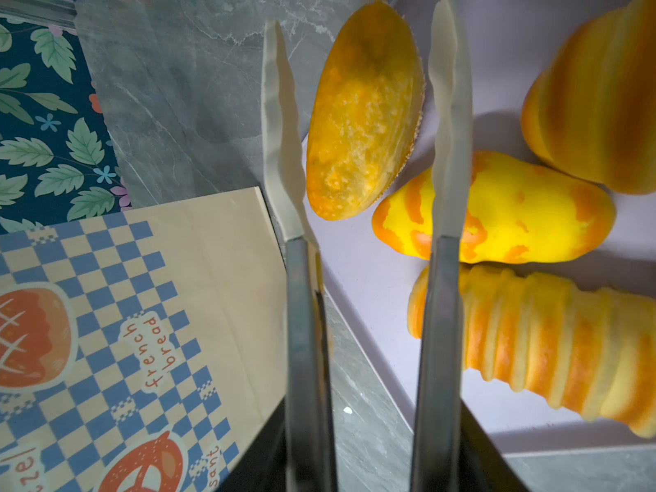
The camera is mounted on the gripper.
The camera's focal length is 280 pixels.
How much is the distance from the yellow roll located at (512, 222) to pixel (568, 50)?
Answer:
~2.7 inches.
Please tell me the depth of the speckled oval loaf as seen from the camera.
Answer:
~5.6 inches.
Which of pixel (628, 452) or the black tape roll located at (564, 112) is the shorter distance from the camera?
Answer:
I can't answer that: there isn't a black tape roll in the photo.
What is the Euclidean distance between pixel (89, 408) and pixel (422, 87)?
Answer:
~10.5 inches.
